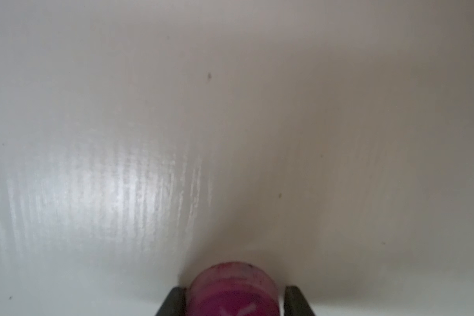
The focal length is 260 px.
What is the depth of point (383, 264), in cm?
9.7
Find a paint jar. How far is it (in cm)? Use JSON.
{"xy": [234, 307], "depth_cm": 8.4}
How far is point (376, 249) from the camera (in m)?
0.095
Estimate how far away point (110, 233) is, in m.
0.087
